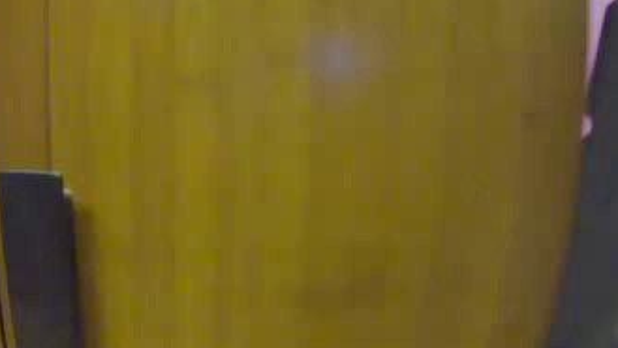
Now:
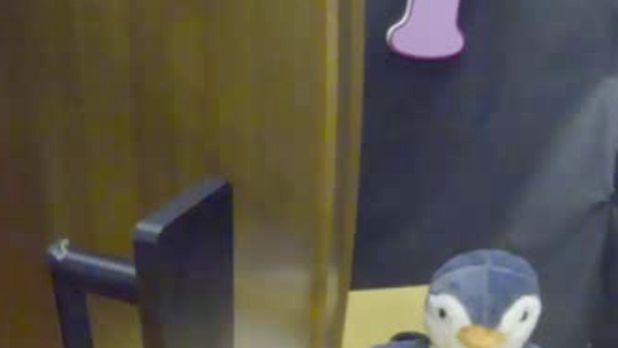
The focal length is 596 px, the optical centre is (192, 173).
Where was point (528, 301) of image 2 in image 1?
out of view
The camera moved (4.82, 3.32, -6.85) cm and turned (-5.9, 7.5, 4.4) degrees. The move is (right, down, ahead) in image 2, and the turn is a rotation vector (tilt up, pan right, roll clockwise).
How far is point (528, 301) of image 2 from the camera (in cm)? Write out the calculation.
In image 1: out of view, so can't triangulate
Estimated depth ~ 41.5 cm
